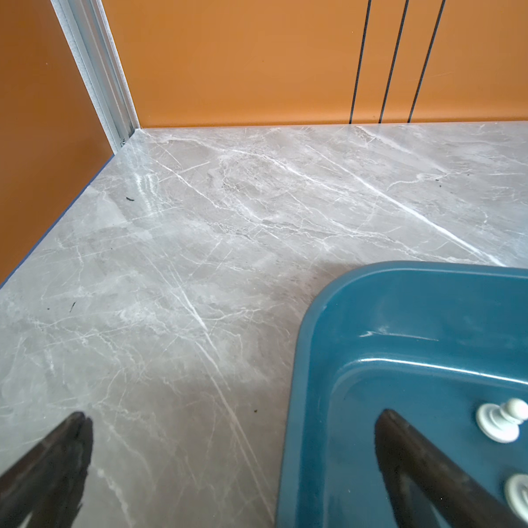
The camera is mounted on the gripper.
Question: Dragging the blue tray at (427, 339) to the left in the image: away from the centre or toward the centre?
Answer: toward the centre

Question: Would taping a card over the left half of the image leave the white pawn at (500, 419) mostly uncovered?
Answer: yes

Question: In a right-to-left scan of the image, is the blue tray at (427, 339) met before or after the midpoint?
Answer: before

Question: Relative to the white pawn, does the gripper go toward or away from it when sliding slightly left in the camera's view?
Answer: away from

